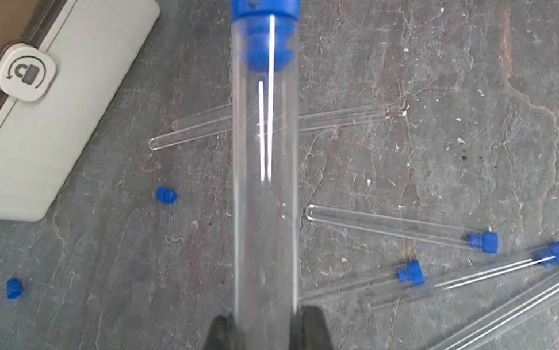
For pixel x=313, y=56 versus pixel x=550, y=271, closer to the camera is pixel x=550, y=271.
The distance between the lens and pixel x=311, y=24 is 16.8 inches.
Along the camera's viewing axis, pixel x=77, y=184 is 19.1 inches out.
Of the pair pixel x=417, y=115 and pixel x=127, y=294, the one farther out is pixel x=127, y=294.
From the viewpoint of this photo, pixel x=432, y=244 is 13.6 inches away.
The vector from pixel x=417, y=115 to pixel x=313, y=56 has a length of 5.0 inches.
